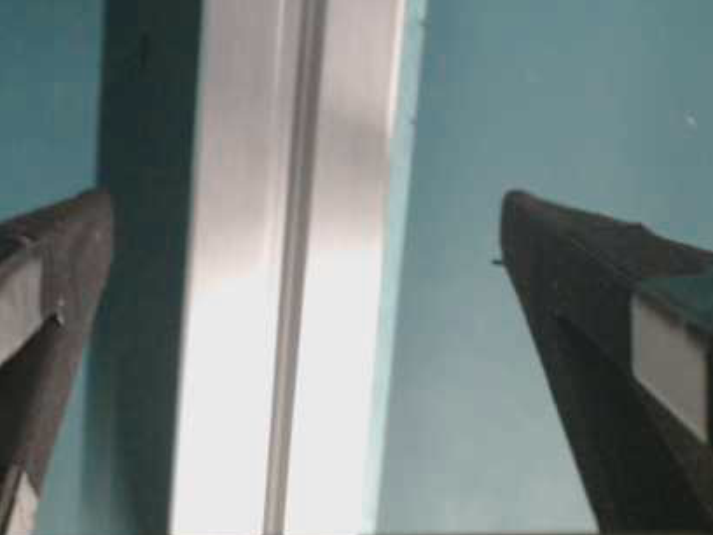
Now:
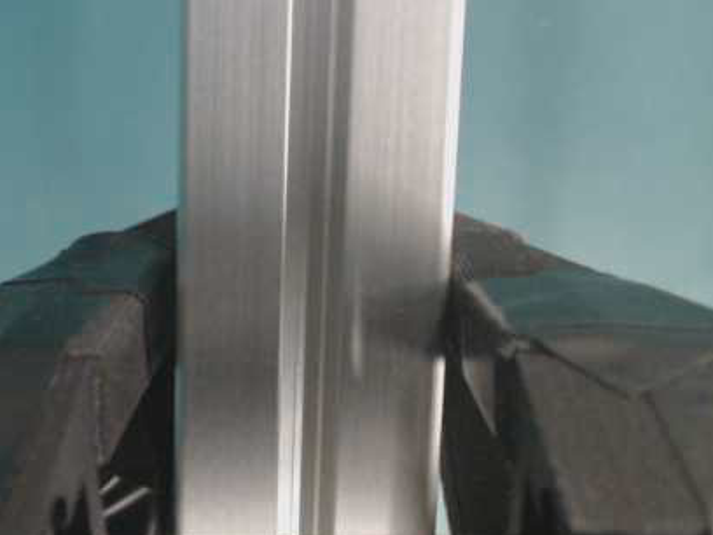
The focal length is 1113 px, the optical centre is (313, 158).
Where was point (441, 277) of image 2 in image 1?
moved
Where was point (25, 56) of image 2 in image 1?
out of view
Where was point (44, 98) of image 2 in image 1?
out of view
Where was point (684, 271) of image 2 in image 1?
out of view
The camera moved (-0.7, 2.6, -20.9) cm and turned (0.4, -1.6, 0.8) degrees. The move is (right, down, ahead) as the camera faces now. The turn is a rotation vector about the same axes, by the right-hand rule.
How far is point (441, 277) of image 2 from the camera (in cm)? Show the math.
Match in image 1: it moved, so can't triangulate
Depth ~ 11.8 cm
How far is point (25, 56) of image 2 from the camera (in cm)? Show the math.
Match in image 1: out of view, so can't triangulate
Depth ~ 42.4 cm
